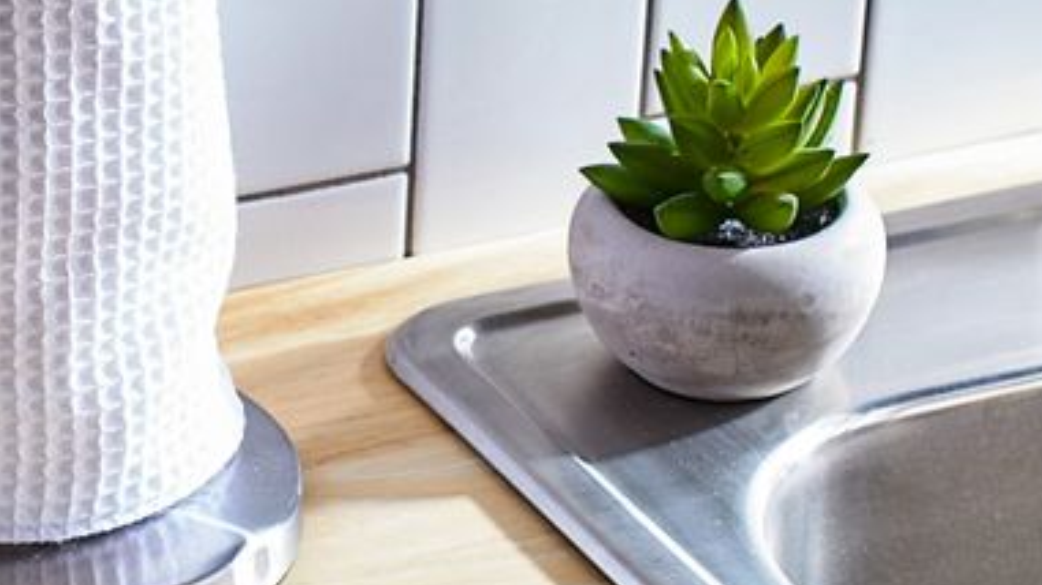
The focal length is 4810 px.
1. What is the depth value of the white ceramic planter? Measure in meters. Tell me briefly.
1.43 m from the camera.
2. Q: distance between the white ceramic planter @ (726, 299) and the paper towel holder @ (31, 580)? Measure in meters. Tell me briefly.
approx 0.23 m
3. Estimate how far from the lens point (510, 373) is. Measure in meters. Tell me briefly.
Somewhere near 1.51 m.
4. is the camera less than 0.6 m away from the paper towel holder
No
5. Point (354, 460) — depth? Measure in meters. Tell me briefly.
Roughly 1.47 m from the viewpoint.
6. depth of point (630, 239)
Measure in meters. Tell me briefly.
1.45 m from the camera.
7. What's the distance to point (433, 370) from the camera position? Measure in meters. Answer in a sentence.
I'd estimate 1.50 m.
